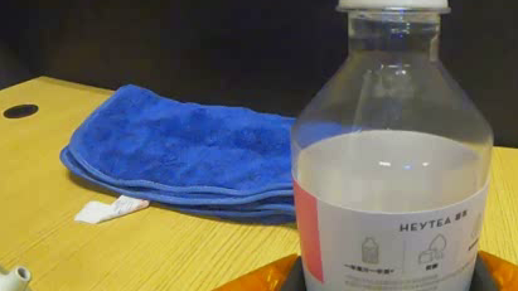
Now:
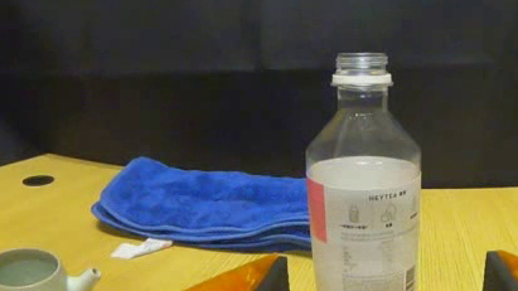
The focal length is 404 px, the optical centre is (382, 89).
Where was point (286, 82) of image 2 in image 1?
out of view
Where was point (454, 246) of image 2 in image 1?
[497, 224]
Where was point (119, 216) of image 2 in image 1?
[89, 165]
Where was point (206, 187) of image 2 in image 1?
[199, 126]
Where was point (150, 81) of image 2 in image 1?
out of view
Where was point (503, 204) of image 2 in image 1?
out of view
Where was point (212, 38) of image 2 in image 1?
out of view
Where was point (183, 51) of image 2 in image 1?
out of view
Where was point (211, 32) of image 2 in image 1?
out of view
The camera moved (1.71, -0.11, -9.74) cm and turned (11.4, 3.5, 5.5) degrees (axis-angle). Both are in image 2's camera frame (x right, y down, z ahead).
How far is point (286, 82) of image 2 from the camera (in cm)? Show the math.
Match in image 1: out of view, so can't triangulate
Depth by eye ≈ 53.1 cm
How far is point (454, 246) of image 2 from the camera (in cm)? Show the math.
Match in image 1: (497, 224)
Lens distortion: too large to triangulate
Depth by eye ≈ 35.2 cm
